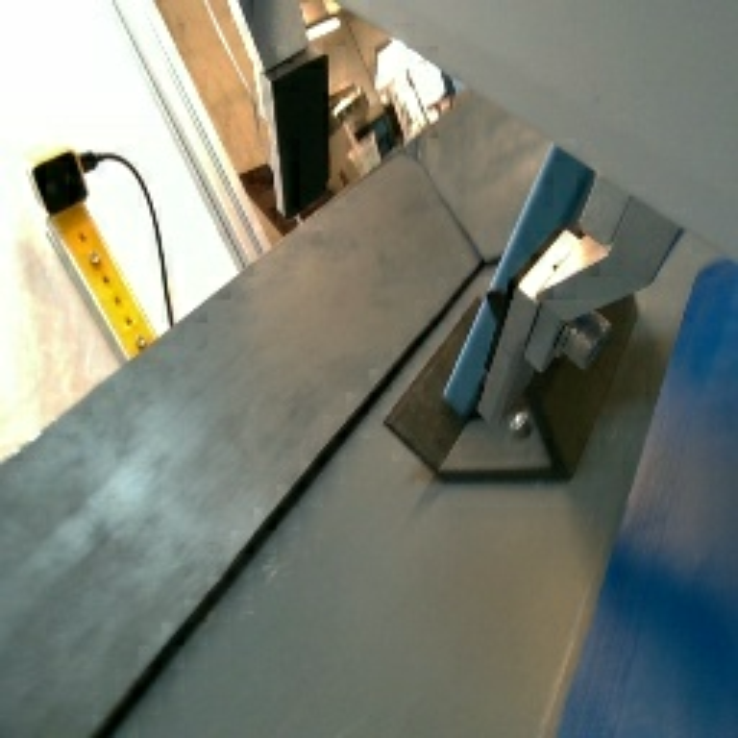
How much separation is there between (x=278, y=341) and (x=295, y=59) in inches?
12.69

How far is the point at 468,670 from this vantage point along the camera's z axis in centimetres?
16.5

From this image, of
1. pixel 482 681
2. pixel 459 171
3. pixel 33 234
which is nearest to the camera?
pixel 482 681

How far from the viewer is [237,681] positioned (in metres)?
0.243

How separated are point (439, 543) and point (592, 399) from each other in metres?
0.093

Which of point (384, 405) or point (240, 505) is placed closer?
point (240, 505)

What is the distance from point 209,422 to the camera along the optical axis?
0.401 m

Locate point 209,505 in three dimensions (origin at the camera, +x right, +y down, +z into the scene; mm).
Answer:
(-120, 80, 358)

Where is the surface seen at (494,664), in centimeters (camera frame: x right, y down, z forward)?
(4.8, 7.9, 16.1)

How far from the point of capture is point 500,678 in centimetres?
15.6

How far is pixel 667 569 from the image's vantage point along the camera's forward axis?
0.090 m

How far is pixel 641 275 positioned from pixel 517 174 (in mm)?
472

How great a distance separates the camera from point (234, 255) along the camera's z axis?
0.603m

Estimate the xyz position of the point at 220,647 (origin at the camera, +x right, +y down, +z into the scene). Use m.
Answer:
(-0.087, 0.128, 0.279)

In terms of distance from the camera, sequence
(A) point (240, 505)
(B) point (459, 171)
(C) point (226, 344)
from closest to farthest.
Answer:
(A) point (240, 505)
(C) point (226, 344)
(B) point (459, 171)

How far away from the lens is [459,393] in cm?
27.7

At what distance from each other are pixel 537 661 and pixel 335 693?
0.089 meters

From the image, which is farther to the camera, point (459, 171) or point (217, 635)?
point (459, 171)

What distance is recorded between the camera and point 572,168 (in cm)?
18.3

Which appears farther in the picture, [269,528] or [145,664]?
[269,528]

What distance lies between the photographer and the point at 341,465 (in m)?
0.372

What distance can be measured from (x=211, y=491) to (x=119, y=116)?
398mm

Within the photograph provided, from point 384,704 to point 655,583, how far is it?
0.120 m
